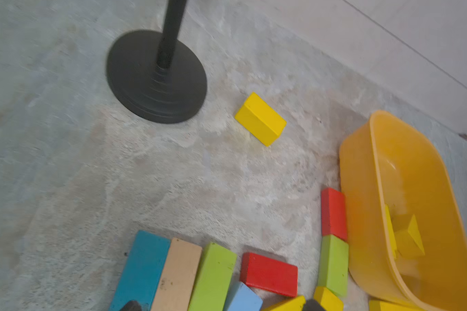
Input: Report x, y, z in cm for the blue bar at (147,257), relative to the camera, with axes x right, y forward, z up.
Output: [-6.1, 18.3, -6.1]
